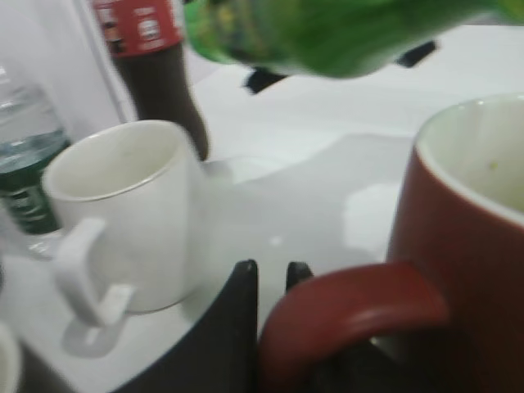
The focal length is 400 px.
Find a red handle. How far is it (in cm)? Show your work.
Pixel: (352, 307)
Opposite edges: (258, 352), (428, 279)
Size in pixels = √((428 − 258)² + (352 − 279)²) = 185 px
Real size ≈ 3.4 cm
Depth = focal length × real size ÷ size in pixels = 400 × 3.4 ÷ 185 = 7.4 cm
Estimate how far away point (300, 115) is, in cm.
39.9
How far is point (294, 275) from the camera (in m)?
0.10
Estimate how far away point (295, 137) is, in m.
0.37
